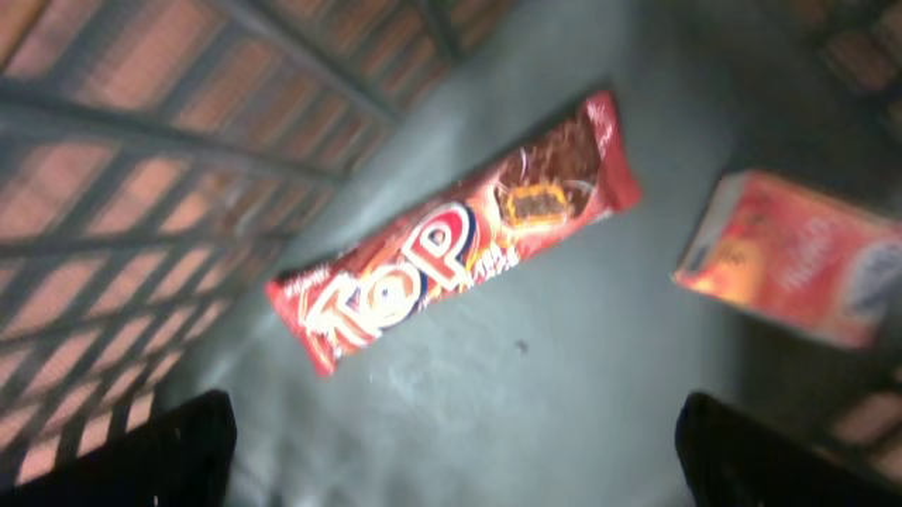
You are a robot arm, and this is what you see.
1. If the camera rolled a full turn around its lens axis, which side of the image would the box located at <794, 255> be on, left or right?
right
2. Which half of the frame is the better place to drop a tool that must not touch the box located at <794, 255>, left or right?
left
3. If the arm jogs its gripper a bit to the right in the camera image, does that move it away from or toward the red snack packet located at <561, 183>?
toward
